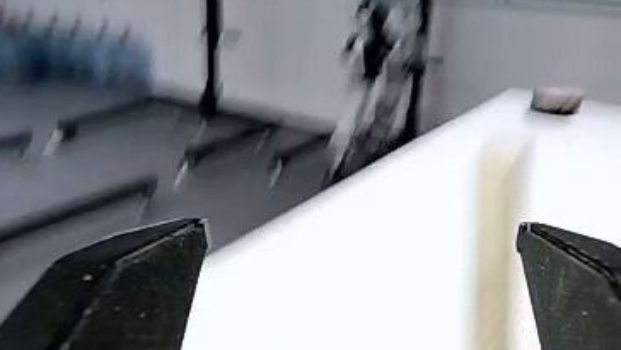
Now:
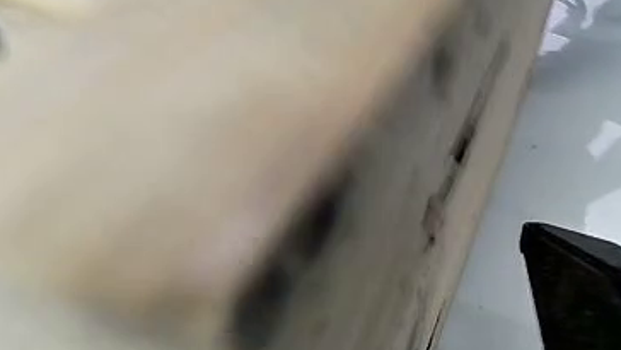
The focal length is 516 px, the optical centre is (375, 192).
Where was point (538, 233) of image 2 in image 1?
on the gripper
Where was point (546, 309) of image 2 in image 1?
on the gripper
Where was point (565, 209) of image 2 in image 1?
out of view
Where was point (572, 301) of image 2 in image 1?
on the gripper
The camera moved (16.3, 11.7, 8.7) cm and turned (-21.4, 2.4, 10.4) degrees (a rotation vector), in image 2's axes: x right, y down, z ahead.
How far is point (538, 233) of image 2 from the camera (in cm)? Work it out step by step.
Match in image 1: it moves with the camera, so can't triangulate
Depth by eye ≈ 9.2 cm
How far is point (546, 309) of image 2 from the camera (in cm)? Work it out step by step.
Match in image 1: it moves with the camera, so can't triangulate
Depth by eye ≈ 8.7 cm
